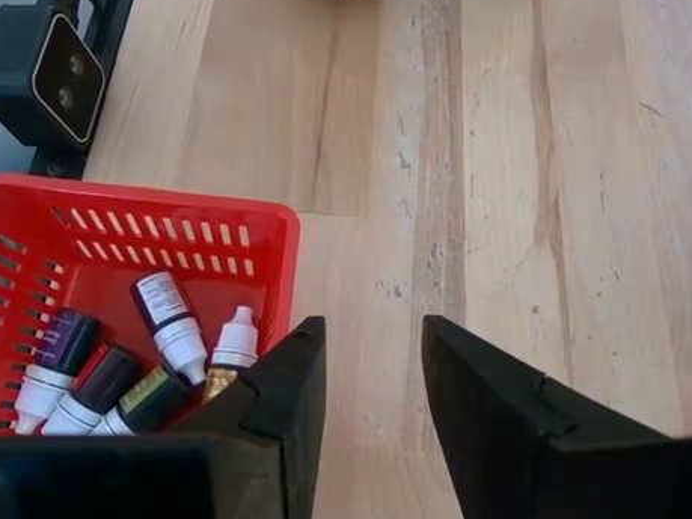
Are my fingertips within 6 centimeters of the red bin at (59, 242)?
No
